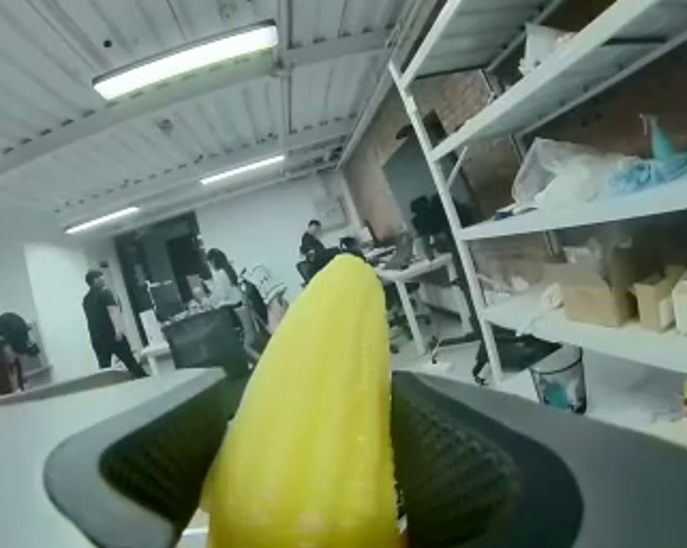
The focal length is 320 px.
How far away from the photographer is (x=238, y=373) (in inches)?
81.28

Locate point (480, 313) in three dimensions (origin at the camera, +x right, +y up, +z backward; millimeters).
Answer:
(680, -208, -1581)

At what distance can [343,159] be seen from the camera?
4754mm

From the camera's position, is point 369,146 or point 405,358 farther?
point 369,146

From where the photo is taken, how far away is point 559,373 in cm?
112.2

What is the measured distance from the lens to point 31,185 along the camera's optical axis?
263.4cm

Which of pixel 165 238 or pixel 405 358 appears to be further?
pixel 165 238

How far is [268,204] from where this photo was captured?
484.8cm

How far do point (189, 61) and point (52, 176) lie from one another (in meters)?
2.724

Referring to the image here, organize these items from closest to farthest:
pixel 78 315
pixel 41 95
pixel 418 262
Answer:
pixel 41 95, pixel 418 262, pixel 78 315

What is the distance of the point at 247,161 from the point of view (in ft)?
12.994

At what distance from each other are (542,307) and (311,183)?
425.1cm

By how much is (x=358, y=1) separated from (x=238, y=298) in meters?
2.859

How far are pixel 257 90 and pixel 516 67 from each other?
2.316 m

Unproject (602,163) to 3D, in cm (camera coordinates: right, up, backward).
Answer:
(86.5, 32.4, -88.0)

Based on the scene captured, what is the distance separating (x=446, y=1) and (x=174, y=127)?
108.54 inches

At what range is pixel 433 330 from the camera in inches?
124.21

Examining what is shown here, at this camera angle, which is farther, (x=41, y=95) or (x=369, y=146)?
(x=369, y=146)

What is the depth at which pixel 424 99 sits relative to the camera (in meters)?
2.316

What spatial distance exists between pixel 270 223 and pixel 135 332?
2.978 m

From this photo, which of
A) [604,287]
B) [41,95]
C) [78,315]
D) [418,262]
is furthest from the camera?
[78,315]

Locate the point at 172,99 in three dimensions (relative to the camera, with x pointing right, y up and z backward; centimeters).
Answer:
(-136.4, 136.2, -209.7)

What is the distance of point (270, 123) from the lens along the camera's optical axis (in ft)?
11.572
